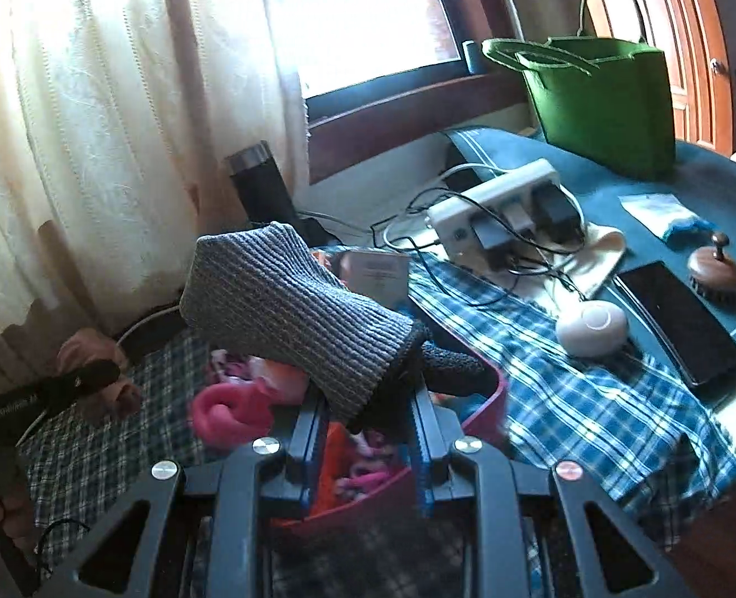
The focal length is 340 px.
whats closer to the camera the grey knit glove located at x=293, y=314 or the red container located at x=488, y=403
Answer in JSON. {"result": "grey knit glove"}
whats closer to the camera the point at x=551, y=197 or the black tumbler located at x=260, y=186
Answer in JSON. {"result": "point at x=551, y=197"}
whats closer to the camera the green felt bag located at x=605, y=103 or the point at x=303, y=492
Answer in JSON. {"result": "point at x=303, y=492"}
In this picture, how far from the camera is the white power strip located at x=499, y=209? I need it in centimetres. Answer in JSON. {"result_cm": 39.6}
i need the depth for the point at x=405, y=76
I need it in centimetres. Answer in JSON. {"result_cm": 78.2}
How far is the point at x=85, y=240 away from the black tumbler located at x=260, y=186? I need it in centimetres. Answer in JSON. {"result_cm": 29.8}
